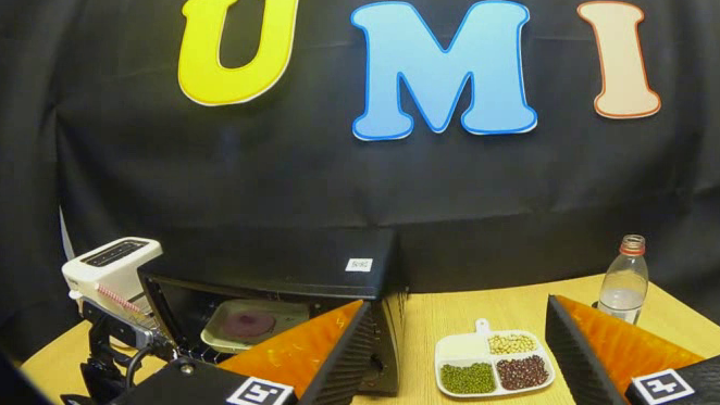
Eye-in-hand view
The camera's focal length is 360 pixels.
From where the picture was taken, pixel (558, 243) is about 616 millimeters away.
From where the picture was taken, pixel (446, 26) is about 562 millimeters away.
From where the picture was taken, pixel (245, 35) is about 633 millimeters away.
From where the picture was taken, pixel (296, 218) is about 689 millimeters away.
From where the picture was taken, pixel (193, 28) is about 647 millimeters away.
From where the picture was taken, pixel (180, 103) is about 686 millimeters away.
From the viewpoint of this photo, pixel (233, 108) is 665 millimeters away.
